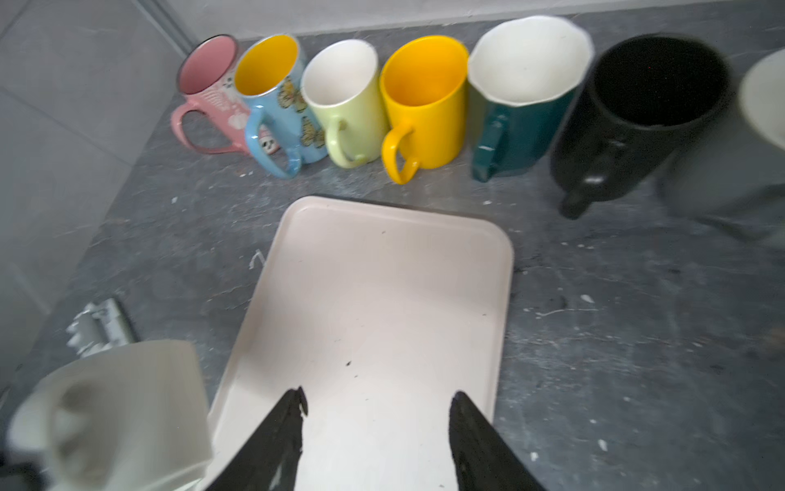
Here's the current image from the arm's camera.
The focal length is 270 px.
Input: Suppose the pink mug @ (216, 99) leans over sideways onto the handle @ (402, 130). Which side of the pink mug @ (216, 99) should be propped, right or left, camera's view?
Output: Right.
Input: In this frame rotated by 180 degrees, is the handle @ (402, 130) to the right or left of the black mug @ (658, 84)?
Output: Right.
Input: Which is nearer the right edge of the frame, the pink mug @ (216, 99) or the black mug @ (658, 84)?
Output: The black mug.
